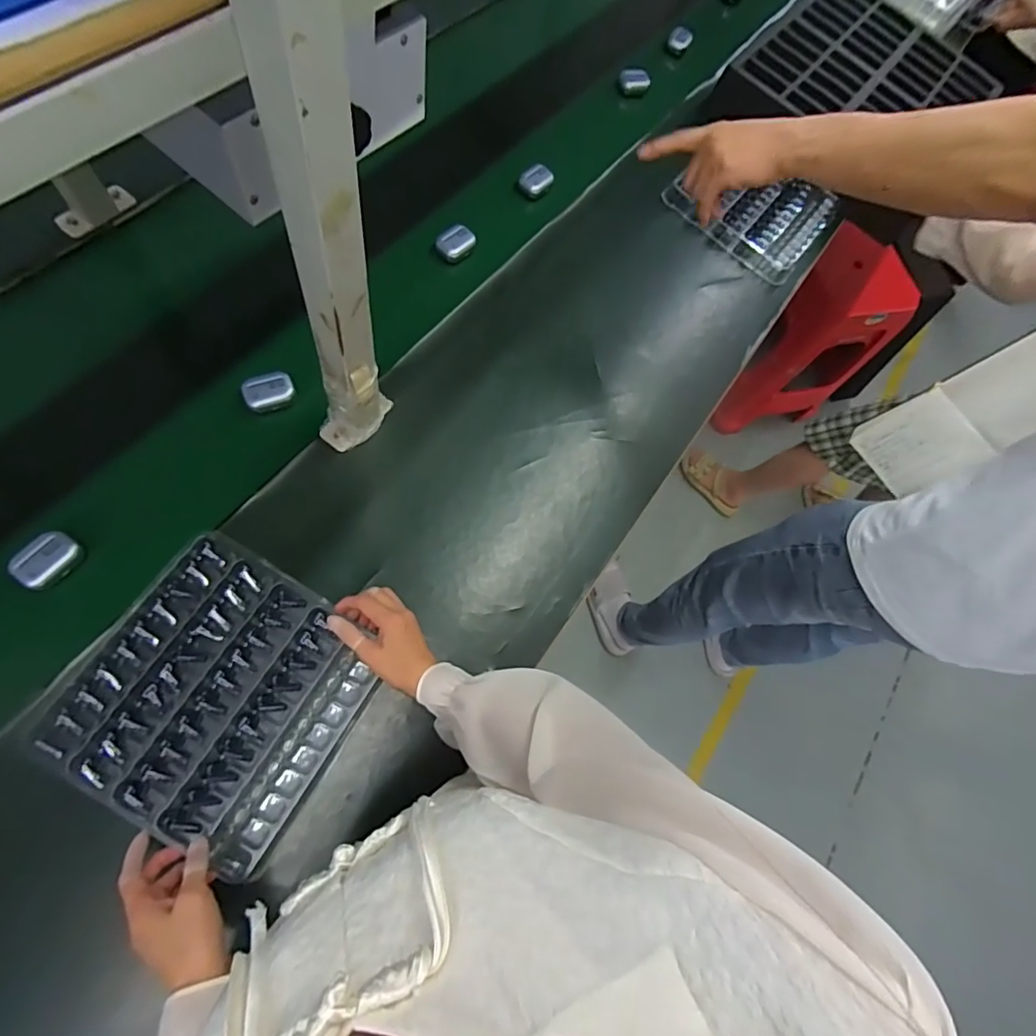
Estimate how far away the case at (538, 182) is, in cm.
84.6
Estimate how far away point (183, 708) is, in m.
0.52
